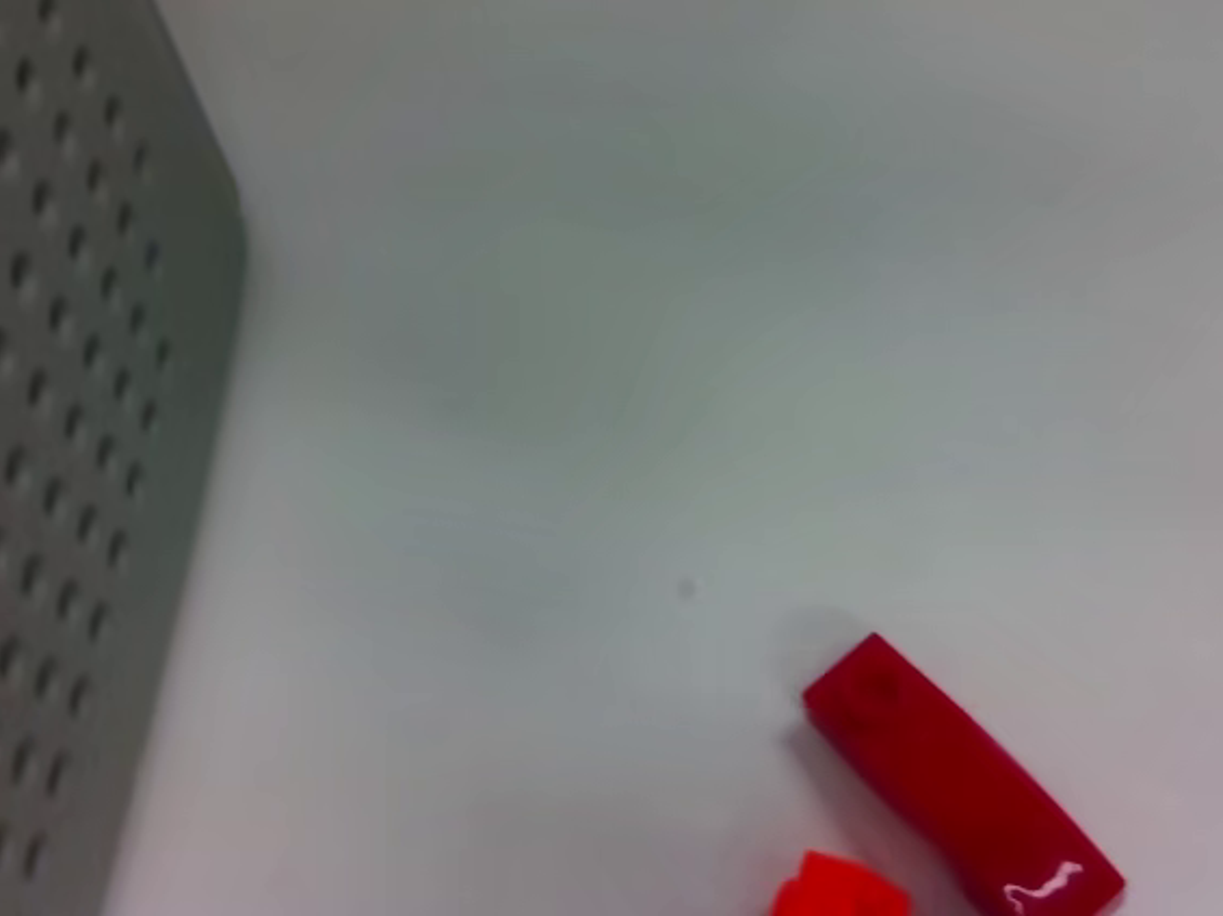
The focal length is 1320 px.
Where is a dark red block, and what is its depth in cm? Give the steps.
Pixel: (960, 776)
Endpoints: (918, 835), (1008, 754)
Span in pixels = sqrt((1008 - 918)**2 + (835 - 754)**2) = 121 px
Physical span ~ 1.7 cm
Depth = focal length * physical span / span in pixels = 1320 * 1.7 / 121 = 18.5 cm
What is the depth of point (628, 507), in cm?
22.1
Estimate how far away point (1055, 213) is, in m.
0.237
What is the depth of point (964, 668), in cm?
20.6
